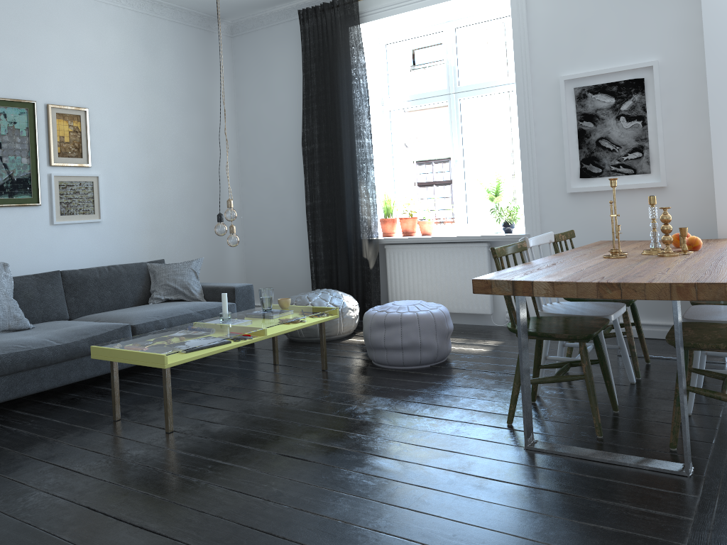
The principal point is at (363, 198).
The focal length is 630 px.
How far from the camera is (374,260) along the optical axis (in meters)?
5.59

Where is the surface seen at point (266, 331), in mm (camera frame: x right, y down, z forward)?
(-550, 756, 3549)

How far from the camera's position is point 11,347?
3.57 metres

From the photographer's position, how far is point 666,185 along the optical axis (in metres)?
4.36

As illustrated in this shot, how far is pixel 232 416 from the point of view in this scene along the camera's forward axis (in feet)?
10.6

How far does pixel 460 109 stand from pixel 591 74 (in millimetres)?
1413

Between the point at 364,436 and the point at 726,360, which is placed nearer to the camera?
the point at 364,436

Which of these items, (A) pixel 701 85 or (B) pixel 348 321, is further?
(B) pixel 348 321

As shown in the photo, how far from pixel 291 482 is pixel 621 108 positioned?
11.5 feet

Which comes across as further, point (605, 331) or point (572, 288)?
point (605, 331)

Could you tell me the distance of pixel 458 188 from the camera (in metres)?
5.79

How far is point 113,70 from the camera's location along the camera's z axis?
217 inches

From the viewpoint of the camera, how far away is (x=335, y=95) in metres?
5.82

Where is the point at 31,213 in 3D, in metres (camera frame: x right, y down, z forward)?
(-2.57, 0.12, 4.84)

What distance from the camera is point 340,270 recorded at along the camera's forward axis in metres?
5.80

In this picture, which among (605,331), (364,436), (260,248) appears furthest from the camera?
(260,248)

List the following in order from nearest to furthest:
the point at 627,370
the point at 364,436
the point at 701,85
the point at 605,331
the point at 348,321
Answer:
the point at 364,436, the point at 627,370, the point at 605,331, the point at 701,85, the point at 348,321

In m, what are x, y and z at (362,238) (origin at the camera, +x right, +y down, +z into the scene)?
(-0.01, 0.37, 5.69)

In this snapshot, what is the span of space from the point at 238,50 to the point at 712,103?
4563 mm

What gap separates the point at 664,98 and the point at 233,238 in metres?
3.11

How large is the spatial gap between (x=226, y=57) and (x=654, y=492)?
5711 mm

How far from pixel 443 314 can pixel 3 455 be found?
2545mm

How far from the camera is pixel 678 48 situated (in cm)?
434
